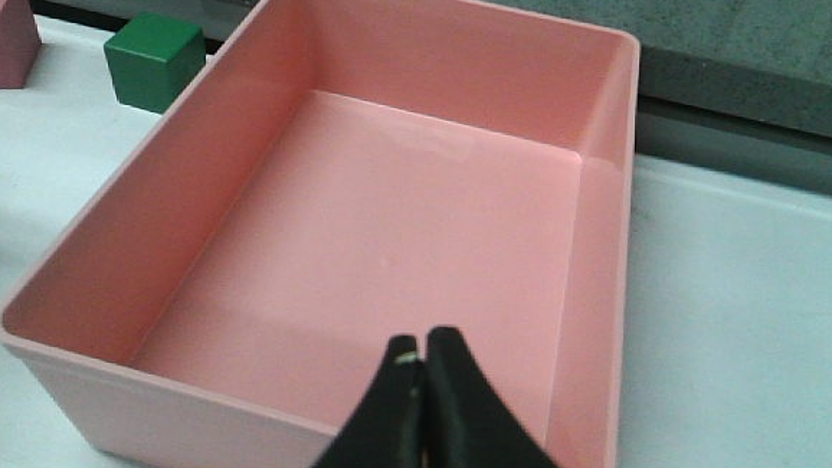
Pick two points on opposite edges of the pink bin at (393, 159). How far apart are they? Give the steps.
Real size ≈ 25.0 cm
Edges: (76, 219), (625, 251)
Apparent size = √((625 − 76)² + (251 − 219)²) = 550 px
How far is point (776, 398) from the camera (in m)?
0.41
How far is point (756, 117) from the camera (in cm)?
49.6
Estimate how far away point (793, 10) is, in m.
0.54
